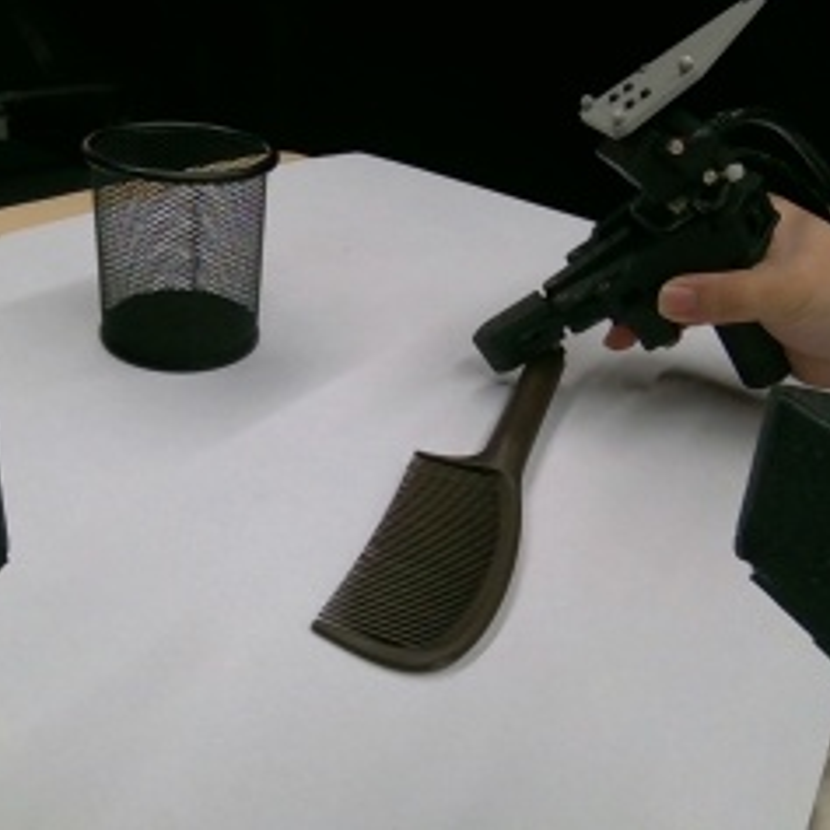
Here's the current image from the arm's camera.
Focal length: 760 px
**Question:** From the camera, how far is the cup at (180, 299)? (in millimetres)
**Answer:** 354 mm

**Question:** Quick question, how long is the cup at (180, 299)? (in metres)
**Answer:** 0.125 m

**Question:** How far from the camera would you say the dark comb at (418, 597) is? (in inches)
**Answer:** 10.3 in

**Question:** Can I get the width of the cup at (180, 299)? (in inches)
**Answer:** 2.9 in

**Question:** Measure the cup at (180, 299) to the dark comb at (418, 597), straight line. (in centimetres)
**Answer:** 17.8 cm

